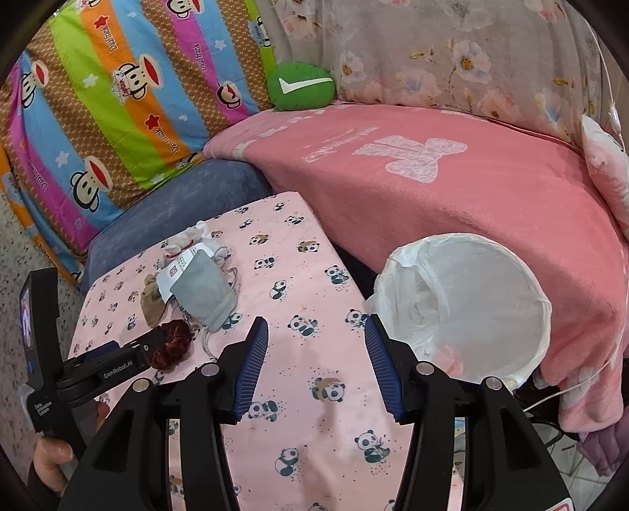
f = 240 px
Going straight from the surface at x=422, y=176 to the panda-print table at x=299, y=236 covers 255 mm.
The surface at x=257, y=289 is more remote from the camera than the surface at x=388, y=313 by 83 mm.
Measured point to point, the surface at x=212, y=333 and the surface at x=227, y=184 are 578 mm apart.
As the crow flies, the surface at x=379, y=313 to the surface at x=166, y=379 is 294 mm.
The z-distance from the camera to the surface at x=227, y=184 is 735 mm.
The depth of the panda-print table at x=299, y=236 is 412 mm.
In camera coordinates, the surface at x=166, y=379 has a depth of 262 mm.
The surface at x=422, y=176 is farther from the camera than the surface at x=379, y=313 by 142 mm.
